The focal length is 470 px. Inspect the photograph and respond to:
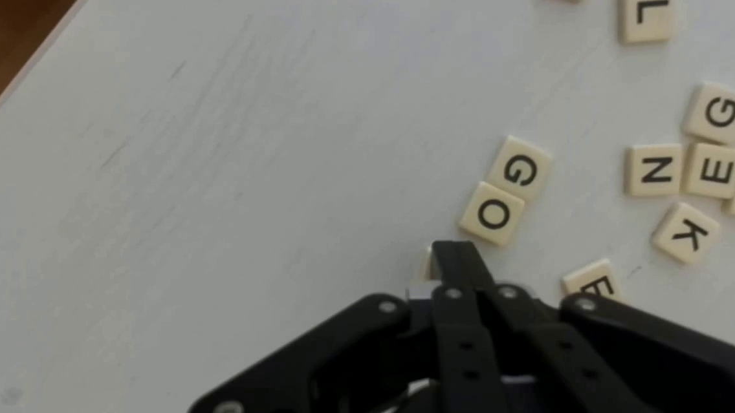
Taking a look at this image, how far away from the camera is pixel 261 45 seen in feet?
0.539

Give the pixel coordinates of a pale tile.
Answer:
(426, 264)

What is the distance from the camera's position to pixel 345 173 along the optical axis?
0.561 ft

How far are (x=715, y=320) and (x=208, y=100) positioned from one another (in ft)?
0.690

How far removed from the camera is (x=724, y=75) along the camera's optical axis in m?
0.174

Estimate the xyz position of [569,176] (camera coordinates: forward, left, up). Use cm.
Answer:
(17.5, -7.4, 1.1)

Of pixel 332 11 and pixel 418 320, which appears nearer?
pixel 418 320

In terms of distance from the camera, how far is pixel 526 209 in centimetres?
17.6

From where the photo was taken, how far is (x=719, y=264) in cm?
18.3

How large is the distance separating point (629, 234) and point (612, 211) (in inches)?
0.46

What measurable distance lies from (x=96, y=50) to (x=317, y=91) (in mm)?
75

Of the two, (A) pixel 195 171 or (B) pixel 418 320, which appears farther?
(A) pixel 195 171

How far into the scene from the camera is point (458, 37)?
16.7cm

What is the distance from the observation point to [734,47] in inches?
6.78

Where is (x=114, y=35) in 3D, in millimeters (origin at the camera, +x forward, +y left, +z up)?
(162, 85, 58)

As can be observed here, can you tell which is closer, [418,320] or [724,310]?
[418,320]

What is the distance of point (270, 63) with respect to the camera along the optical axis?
0.542 ft

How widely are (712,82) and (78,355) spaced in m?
0.253
